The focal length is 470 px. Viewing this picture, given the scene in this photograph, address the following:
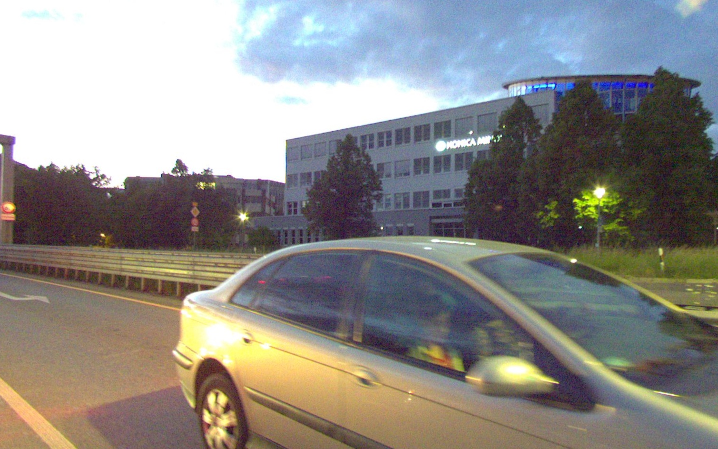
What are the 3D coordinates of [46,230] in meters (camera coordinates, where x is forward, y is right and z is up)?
(53.66, -33.88, -0.70)

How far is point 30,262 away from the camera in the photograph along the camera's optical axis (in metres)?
19.7

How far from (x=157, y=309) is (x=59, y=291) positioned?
18.5ft

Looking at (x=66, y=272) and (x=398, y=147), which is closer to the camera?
(x=66, y=272)

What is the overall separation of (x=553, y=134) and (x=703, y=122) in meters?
9.15

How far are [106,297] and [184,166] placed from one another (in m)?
59.0

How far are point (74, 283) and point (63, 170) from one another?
46.6 m

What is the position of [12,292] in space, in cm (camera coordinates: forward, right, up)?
(1390, -972, -186)

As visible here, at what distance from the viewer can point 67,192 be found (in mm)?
52407

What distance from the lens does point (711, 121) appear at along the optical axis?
2845 centimetres

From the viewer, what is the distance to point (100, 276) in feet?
51.6

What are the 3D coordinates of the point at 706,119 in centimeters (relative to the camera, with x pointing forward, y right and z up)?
(2812, 2133, 624)

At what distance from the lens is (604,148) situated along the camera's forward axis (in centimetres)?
2694

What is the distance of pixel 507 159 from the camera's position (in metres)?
33.9

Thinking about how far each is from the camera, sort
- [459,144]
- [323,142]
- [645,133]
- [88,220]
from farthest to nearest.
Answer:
1. [323,142]
2. [88,220]
3. [459,144]
4. [645,133]

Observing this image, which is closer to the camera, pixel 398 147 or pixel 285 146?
pixel 398 147

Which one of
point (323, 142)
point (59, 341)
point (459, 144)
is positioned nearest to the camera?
point (59, 341)

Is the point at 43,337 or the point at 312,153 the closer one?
the point at 43,337

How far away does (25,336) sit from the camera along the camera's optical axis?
7.65 metres

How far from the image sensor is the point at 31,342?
716 centimetres

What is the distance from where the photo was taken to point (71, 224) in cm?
5249

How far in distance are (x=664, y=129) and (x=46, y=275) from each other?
3209 cm

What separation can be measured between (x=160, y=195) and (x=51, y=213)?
14.4m
